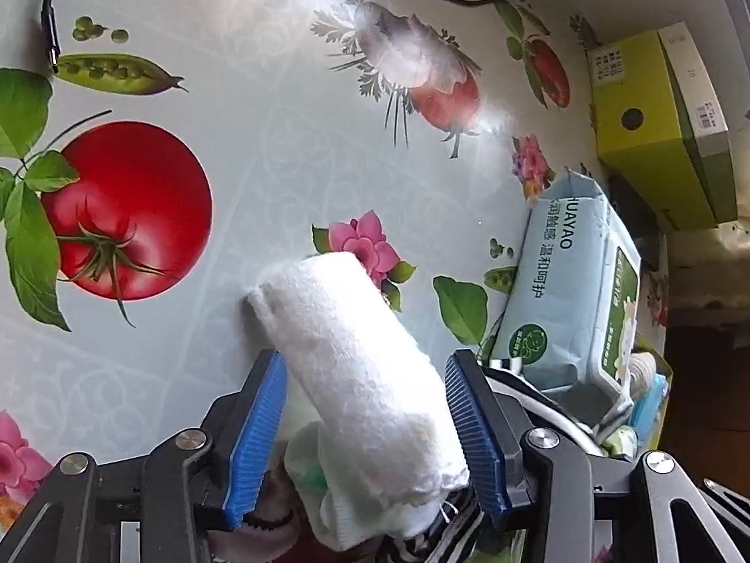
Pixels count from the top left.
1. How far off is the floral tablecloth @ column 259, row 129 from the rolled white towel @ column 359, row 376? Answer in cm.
About 10.8 centimeters
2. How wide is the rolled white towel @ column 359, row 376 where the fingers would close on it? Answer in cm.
About 4.3 centimeters
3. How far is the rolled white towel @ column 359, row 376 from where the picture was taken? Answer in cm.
About 13.6 centimeters
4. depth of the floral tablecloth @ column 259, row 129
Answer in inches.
About 6.5 inches
